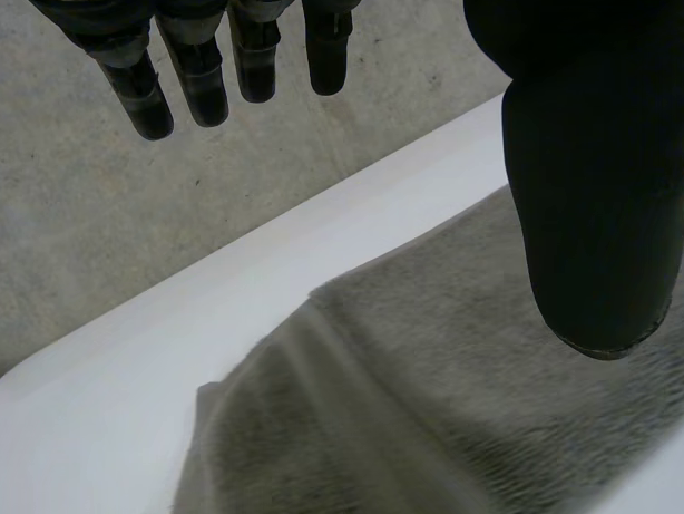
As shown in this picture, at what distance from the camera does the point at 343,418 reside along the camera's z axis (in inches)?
9.00

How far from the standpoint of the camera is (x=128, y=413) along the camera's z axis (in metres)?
0.329

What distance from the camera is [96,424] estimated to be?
1.103 feet

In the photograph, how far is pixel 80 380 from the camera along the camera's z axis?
42.6cm

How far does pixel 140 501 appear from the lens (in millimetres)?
239

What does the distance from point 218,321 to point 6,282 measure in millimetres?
353

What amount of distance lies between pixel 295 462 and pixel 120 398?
8.29 inches

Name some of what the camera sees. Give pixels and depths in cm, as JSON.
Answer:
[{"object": "towel", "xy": [432, 411], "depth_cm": 20.8}]

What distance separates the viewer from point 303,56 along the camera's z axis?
2.105 feet

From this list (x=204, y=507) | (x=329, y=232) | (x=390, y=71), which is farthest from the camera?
(x=390, y=71)

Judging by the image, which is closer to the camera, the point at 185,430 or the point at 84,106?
the point at 185,430

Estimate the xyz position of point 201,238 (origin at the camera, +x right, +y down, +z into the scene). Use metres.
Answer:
(-0.207, -0.028, 0.643)

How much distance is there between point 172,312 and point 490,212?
35.3cm

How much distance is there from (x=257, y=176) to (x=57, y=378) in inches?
14.24

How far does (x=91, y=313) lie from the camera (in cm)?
60.7

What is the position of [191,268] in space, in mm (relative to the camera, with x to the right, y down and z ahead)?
(-216, 16, 626)

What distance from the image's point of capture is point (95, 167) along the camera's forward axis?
570 millimetres

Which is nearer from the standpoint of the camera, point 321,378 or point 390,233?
point 321,378
